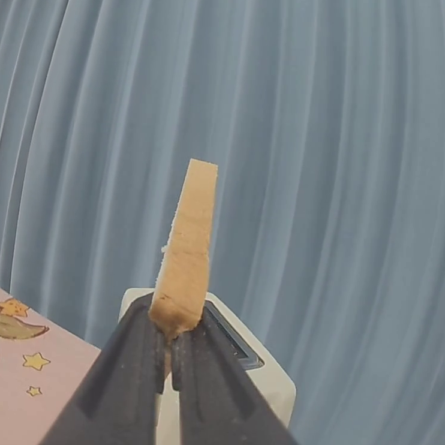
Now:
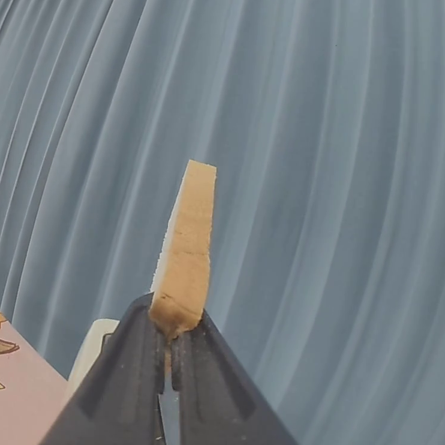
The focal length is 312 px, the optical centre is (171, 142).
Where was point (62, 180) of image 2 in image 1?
[40, 173]
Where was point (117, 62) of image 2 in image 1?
[81, 54]
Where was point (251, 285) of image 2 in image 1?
[227, 247]
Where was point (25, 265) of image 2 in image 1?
[15, 258]
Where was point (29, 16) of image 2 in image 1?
out of view
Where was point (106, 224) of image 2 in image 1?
[88, 209]
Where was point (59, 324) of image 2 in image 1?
[56, 306]
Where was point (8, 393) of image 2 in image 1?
[54, 365]
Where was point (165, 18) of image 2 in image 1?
[124, 9]
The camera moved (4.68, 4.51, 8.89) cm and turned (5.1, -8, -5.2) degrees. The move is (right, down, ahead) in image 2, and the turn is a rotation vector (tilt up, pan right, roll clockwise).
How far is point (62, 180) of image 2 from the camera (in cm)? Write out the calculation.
Same point in image 1: (40, 173)
Lens distortion: too large to triangulate
Depth ≈ 115.0 cm
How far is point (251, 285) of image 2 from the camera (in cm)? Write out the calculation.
Same point in image 1: (227, 247)
Lens distortion: too large to triangulate
Depth ≈ 71.1 cm
